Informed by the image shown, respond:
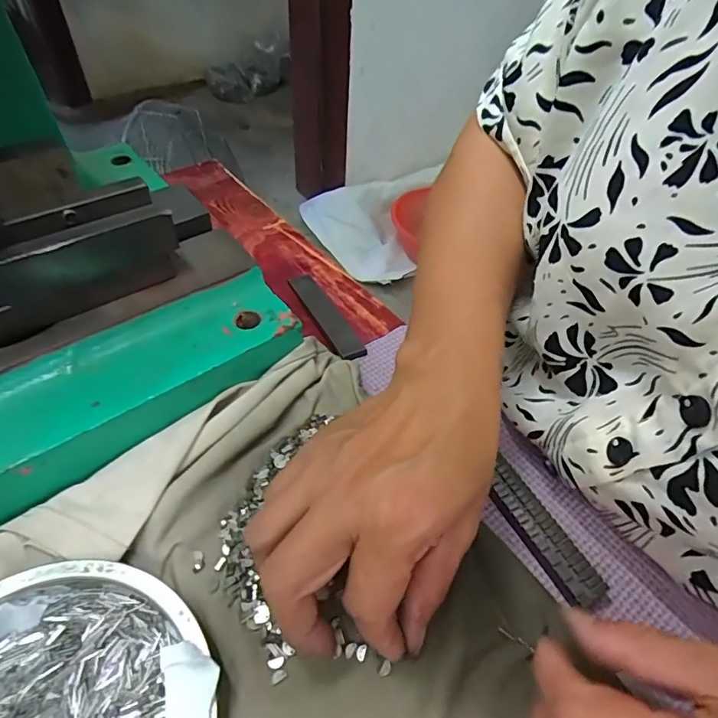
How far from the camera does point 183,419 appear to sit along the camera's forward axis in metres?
0.259

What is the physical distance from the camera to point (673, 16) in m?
0.180

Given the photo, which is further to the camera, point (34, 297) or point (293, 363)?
point (293, 363)

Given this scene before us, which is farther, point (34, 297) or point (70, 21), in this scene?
point (70, 21)

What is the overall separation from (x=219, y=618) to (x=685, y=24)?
302 mm

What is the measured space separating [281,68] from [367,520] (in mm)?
2761

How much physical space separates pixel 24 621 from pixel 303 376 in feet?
0.557

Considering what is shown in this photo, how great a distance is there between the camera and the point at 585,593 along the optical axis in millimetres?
229

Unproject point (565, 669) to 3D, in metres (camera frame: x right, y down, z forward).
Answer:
(0.071, 0.107, 0.167)

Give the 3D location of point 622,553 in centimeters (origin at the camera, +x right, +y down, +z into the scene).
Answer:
(13.7, 10.1, 25.3)

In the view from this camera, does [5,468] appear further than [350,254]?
No

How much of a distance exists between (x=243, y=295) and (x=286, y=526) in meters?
0.147

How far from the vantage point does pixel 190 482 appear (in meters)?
0.243

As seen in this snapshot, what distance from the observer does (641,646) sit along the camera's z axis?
17.7 centimetres

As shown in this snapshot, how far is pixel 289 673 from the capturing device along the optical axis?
20.5 cm

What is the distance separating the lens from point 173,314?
0.267m

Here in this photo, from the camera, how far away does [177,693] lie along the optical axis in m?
0.181

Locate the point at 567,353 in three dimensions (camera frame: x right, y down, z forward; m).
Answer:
(0.106, -0.003, 0.247)

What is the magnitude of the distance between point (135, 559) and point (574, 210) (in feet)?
0.836

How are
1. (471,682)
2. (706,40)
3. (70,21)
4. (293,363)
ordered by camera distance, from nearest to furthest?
(706,40), (471,682), (293,363), (70,21)

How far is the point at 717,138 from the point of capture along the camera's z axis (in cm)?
16.8

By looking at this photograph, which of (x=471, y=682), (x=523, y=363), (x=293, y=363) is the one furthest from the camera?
(x=523, y=363)

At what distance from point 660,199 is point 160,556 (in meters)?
0.261
